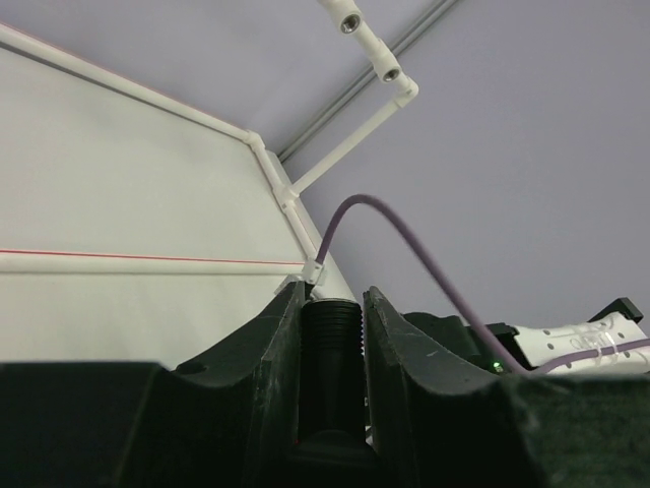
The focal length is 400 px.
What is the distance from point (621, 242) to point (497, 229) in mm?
219

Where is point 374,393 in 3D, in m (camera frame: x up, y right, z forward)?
(-0.037, 0.011, 0.099)

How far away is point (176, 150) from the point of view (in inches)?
29.02

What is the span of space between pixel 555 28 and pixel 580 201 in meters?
0.364

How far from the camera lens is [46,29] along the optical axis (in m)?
0.599

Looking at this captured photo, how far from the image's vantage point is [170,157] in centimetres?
71.2

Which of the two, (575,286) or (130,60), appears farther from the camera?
(575,286)

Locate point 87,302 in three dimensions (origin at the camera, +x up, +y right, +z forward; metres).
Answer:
(-0.064, -0.269, 0.436)

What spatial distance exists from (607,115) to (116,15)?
892 millimetres

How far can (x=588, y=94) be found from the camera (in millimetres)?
771

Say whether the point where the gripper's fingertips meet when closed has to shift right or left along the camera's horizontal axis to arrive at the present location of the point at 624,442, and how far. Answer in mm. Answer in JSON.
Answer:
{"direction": "right", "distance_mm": 22}

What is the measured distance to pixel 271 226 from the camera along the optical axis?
84.8 centimetres

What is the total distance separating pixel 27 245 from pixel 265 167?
0.599 m

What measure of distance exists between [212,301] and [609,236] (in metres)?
0.724

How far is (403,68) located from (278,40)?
0.331 metres

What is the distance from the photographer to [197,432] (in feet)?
0.150

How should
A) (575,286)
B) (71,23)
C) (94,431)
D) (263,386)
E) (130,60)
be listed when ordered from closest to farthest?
(94,431) < (263,386) < (71,23) < (130,60) < (575,286)

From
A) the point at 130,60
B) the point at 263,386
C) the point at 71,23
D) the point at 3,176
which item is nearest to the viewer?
the point at 263,386

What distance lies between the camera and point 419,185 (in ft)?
3.074

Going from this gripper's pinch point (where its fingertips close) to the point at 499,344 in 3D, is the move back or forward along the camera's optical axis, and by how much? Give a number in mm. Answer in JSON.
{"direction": "forward", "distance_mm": 203}

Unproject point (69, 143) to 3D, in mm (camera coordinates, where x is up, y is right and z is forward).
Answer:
(141, -365, 550)

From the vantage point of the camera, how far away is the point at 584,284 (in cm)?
75.6

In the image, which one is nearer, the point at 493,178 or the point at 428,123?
the point at 493,178

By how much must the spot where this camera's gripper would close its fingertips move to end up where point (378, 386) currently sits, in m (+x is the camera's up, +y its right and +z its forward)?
(-0.014, 0.010, -0.057)

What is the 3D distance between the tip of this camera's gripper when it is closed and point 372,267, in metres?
0.845

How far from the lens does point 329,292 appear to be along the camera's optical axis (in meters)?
0.874

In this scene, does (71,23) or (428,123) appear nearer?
(71,23)
